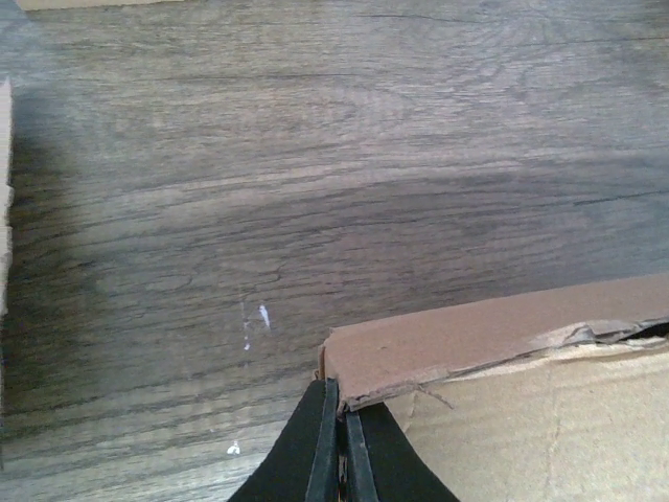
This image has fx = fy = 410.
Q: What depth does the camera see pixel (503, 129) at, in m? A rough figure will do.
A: About 0.25 meters.
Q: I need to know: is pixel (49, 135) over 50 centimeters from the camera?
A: No.
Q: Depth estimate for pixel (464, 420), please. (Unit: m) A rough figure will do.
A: About 0.11 meters.
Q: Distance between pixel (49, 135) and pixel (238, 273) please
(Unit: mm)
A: About 132 millimeters.
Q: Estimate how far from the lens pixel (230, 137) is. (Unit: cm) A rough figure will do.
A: About 23 centimeters.
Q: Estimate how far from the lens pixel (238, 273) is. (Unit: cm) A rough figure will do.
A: About 21 centimeters.
